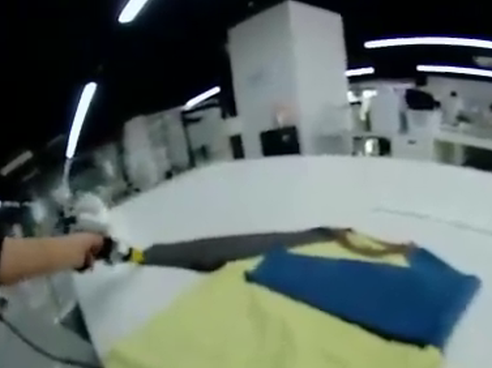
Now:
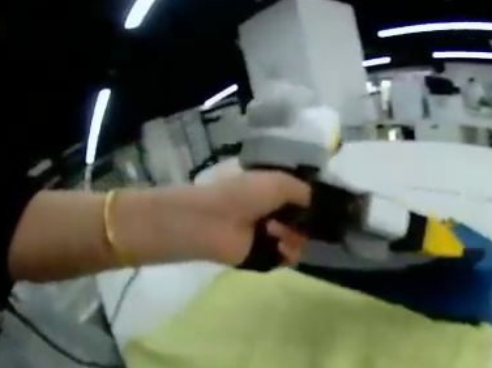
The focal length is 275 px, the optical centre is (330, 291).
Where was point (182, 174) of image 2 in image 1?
[158, 174]
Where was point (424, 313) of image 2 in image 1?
[377, 333]
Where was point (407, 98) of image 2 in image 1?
[386, 111]
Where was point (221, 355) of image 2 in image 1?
[192, 365]
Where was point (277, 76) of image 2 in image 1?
[260, 82]
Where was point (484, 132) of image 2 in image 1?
[460, 148]
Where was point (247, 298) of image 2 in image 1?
[217, 312]
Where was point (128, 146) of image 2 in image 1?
[108, 144]
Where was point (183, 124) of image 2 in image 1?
[163, 124]
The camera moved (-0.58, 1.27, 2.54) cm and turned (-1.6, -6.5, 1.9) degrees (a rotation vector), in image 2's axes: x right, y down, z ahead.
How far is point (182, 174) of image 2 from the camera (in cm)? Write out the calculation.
Same point in image 1: (158, 174)
Lens distortion: too large to triangulate
Depth ≈ 458.6 cm
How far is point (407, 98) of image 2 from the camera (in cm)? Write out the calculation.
Same point in image 1: (386, 111)
Lens distortion: too large to triangulate
Depth ≈ 192.4 cm
